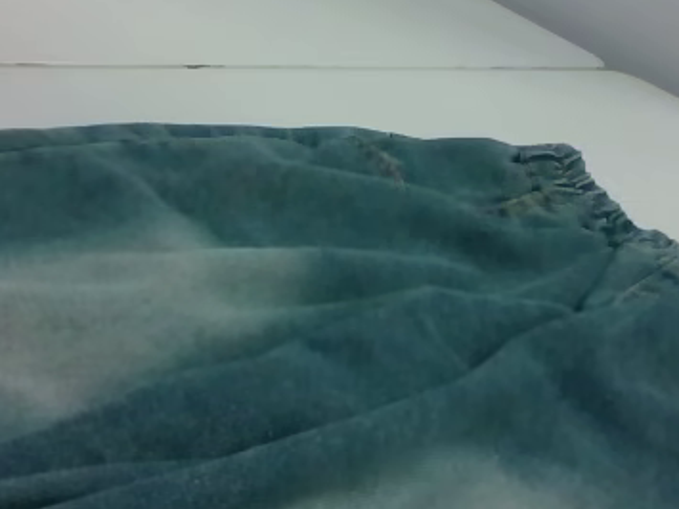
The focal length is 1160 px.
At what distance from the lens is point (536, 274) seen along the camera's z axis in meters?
0.49

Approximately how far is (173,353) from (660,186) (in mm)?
438

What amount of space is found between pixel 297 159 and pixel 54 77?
127mm

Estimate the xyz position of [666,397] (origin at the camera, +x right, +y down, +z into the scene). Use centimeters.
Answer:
(11.5, 5.1, 42.8)

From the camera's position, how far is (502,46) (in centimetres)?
89.9

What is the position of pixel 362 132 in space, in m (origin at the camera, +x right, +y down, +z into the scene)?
(0.011, -0.059, 0.566)

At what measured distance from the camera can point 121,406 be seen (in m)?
0.28

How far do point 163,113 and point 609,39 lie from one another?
1.940 ft

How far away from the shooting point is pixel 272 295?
393mm

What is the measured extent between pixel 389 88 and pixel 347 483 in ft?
1.40

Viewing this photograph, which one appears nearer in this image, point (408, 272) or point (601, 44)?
point (408, 272)

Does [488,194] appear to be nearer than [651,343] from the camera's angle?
No

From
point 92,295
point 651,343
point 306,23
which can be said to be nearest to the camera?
point 92,295

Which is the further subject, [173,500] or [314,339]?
[314,339]

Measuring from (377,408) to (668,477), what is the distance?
111mm

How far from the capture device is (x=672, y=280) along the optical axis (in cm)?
48.7

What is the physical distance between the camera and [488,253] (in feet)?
1.62

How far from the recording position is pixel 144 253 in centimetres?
39.5

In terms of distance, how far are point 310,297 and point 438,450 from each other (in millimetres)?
83

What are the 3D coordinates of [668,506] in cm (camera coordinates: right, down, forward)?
(10.1, 7.8, 37.5)

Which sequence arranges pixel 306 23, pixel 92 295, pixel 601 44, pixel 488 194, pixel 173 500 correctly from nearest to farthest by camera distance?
pixel 173 500 < pixel 92 295 < pixel 488 194 < pixel 306 23 < pixel 601 44

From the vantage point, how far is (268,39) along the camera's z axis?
71.0 cm

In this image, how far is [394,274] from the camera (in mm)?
440
